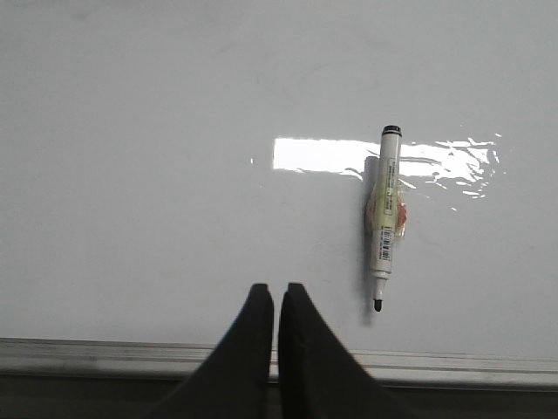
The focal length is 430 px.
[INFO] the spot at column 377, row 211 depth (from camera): 312 millimetres
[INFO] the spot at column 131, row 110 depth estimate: 342 millimetres
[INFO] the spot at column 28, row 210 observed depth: 305 millimetres
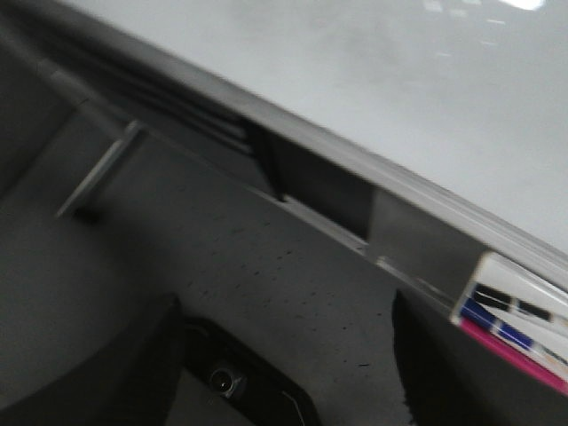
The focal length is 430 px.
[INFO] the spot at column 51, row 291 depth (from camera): 1228 millimetres
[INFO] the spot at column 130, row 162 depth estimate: 1308 millimetres
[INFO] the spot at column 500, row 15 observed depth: 216 millimetres
